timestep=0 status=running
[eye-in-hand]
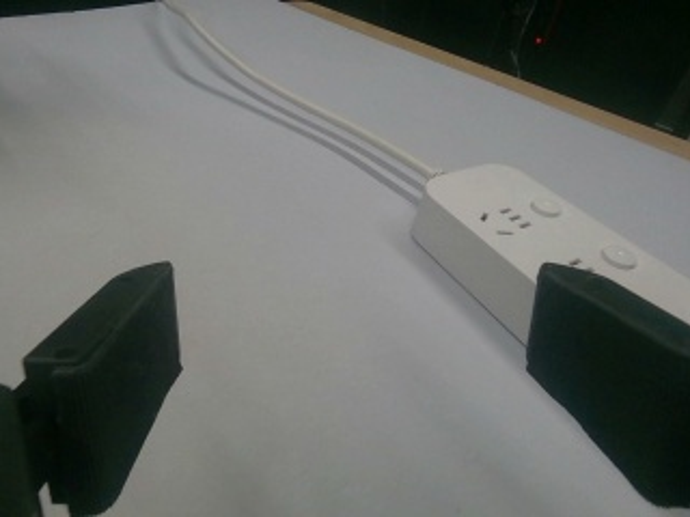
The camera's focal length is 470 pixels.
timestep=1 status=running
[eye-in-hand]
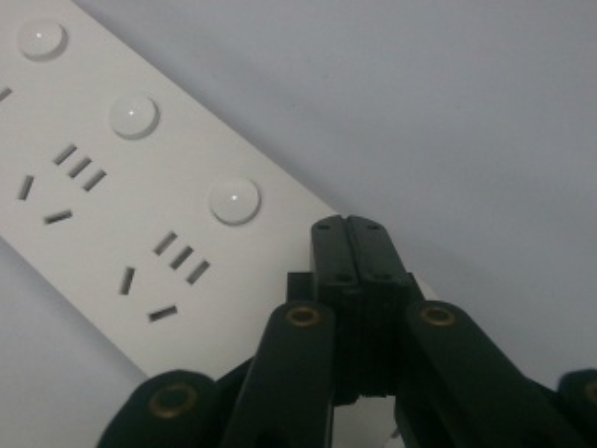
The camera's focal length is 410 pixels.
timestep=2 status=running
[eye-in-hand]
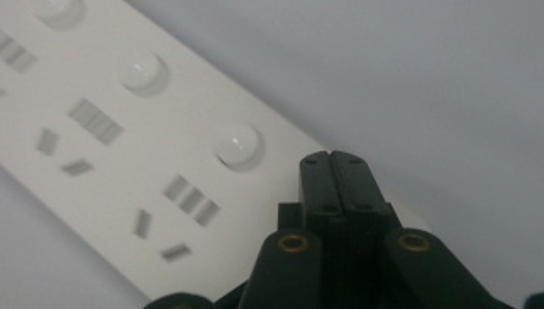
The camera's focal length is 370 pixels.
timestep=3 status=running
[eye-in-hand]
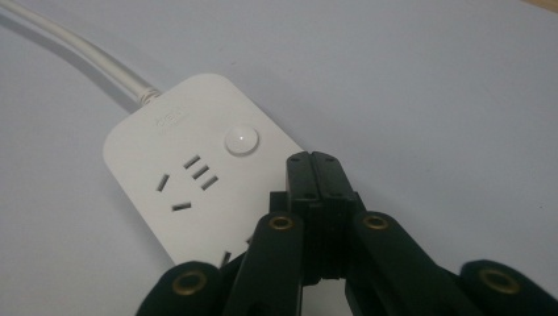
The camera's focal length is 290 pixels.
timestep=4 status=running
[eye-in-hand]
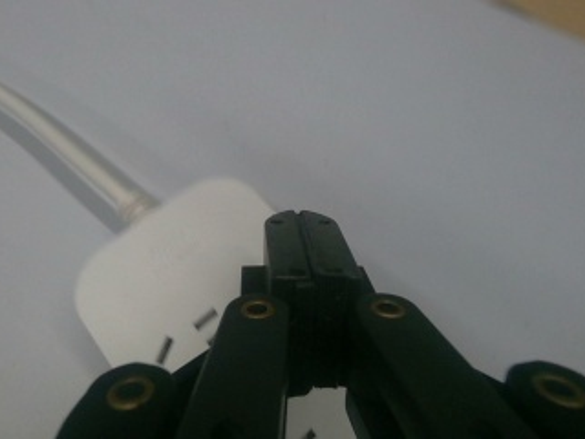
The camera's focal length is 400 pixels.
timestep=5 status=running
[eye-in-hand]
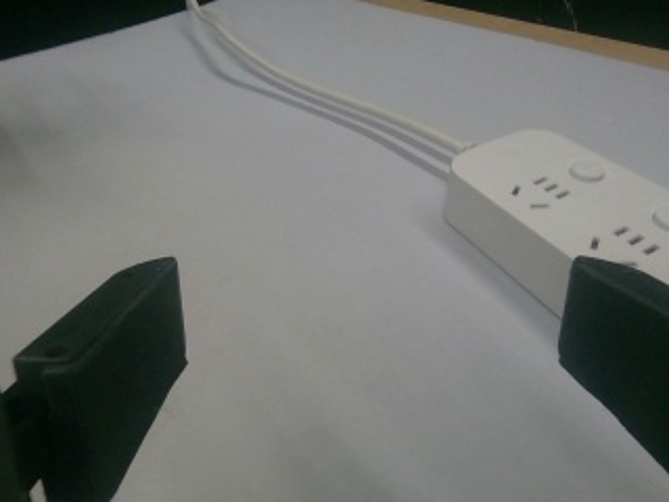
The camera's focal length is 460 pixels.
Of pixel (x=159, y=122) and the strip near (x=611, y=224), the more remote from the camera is pixel (x=159, y=122).
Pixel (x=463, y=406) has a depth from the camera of 164 millimeters.
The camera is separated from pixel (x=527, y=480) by 145 millimeters.
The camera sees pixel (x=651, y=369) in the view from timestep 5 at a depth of 75 millimeters.
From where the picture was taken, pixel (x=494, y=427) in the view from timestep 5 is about 158 millimeters away.
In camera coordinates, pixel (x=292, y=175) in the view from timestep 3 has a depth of 85 millimeters.
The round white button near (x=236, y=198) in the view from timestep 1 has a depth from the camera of 116 millimeters.
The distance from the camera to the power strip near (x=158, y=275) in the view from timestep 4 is 117 millimeters.
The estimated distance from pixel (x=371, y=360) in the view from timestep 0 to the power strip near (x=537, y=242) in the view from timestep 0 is 95 millimeters.
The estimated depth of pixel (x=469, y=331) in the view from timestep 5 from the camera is 188 millimeters.
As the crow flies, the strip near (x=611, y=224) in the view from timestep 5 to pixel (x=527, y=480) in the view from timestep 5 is 105 millimeters.
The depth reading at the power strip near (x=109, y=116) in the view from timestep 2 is 120 millimeters.
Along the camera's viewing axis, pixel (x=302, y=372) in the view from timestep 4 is 79 millimeters out.
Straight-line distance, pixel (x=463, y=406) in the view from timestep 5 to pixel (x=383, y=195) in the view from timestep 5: 131 millimeters.
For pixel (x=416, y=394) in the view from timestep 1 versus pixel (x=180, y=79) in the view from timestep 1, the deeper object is pixel (x=180, y=79) in the view from timestep 1.
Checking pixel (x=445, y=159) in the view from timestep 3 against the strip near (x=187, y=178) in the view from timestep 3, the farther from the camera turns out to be pixel (x=445, y=159) in the view from timestep 3.
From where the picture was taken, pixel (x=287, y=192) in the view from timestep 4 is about 169 millimeters away.
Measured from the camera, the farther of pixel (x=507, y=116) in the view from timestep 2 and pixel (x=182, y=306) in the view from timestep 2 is pixel (x=507, y=116) in the view from timestep 2.
